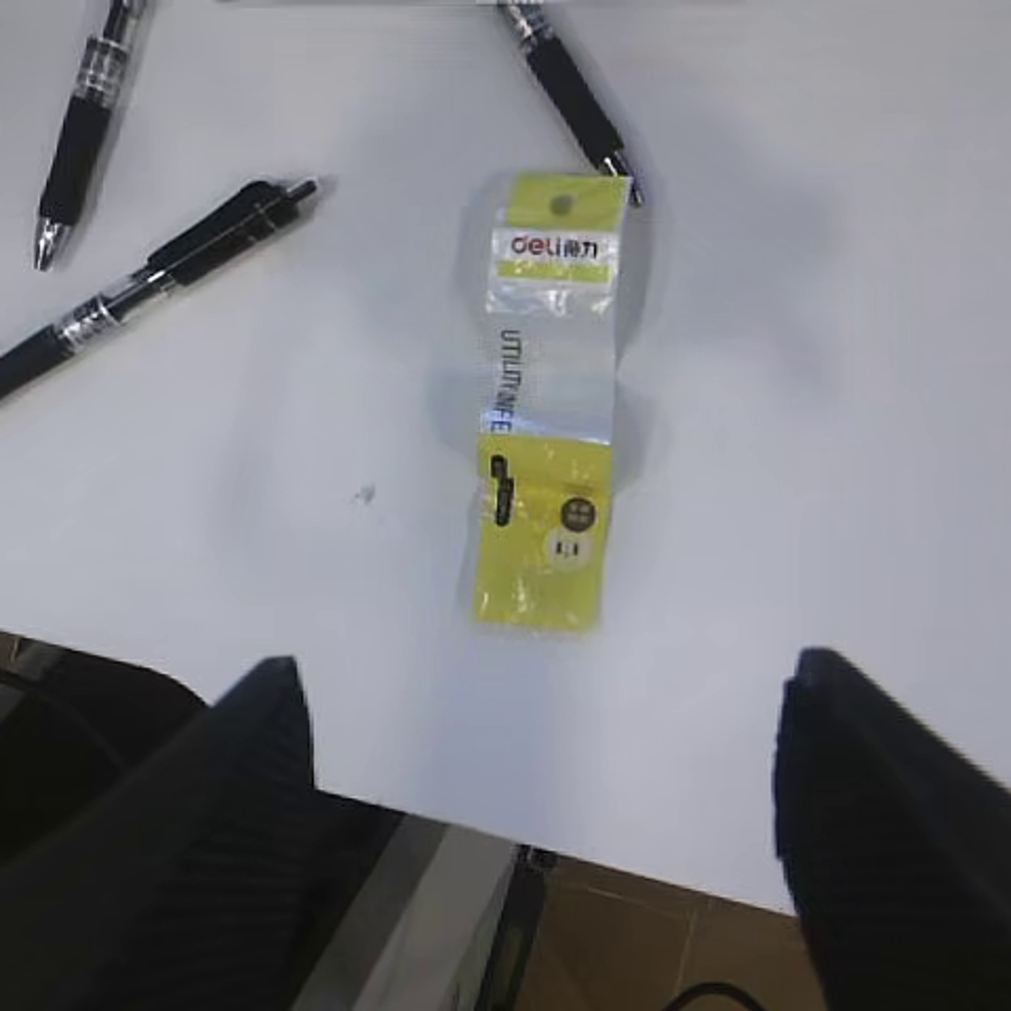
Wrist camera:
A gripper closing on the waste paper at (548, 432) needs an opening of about 1.4 inches.
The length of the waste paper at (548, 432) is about 5.5 inches.
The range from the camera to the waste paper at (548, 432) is 11.9 inches.
